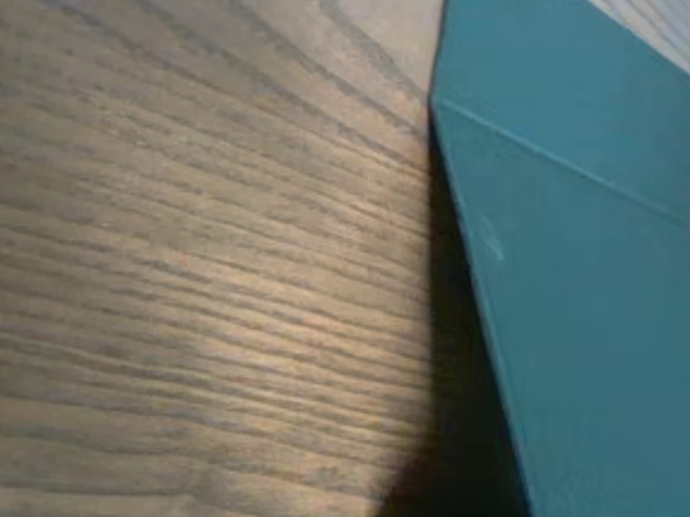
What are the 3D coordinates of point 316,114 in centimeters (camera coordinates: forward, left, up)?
(25.9, 1.0, 4.7)

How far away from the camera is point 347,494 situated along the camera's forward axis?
0.881 feet

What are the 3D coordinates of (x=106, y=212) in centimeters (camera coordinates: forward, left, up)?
(21.2, 6.6, 1.2)

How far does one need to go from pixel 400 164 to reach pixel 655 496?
0.145 m

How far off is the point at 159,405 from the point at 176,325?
2.3 centimetres

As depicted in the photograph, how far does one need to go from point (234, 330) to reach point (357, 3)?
0.393ft

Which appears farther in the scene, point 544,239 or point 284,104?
point 544,239

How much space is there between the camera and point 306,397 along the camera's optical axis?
0.842 ft

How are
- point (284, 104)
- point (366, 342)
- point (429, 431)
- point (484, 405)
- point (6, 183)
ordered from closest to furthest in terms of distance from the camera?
point (6, 183) → point (284, 104) → point (366, 342) → point (429, 431) → point (484, 405)

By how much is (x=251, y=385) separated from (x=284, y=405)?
0.59 inches

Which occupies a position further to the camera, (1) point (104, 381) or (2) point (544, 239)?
(2) point (544, 239)

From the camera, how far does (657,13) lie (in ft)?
1.314

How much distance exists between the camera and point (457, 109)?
30.3 centimetres

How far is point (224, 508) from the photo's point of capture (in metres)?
0.236

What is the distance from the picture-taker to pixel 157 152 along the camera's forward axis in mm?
222

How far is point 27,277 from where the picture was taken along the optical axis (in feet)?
0.649

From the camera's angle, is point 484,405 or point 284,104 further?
point 484,405

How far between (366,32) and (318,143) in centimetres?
4.5

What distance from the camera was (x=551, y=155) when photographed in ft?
1.121

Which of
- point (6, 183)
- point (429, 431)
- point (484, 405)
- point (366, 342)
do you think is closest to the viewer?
point (6, 183)

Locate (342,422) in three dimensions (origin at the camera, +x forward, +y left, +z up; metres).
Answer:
(0.267, 0.001, -0.056)

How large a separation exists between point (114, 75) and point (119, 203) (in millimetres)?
35

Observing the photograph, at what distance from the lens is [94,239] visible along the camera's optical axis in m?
0.209
